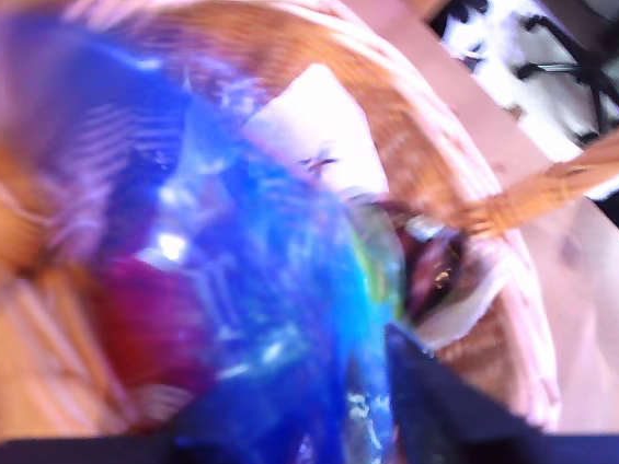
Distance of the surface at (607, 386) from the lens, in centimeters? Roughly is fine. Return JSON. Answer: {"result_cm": 36}
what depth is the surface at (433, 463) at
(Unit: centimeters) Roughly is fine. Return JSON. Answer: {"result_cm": 9}
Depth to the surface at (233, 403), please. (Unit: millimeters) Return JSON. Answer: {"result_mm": 91}
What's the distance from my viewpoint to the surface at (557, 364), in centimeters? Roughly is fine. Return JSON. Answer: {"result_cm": 35}
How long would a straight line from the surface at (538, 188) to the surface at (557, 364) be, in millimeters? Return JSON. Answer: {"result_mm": 216}
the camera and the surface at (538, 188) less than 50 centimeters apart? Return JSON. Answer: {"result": true}
